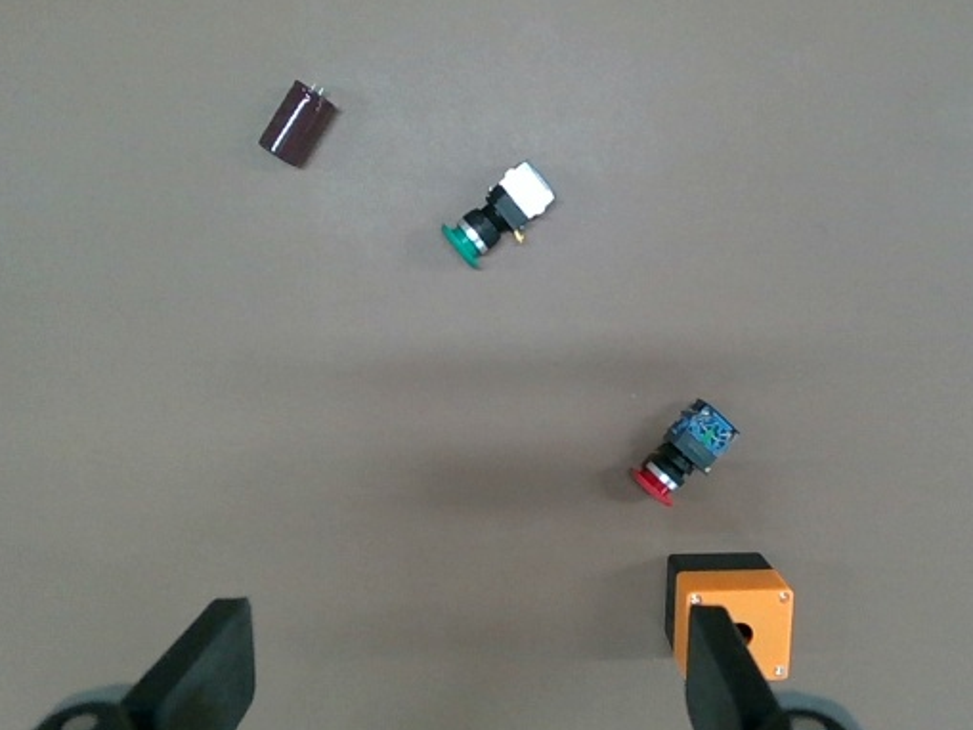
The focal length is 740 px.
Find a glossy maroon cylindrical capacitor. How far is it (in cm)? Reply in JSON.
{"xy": [304, 113], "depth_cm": 49.6}
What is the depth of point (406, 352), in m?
0.549
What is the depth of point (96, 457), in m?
0.555
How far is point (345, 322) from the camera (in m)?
0.544
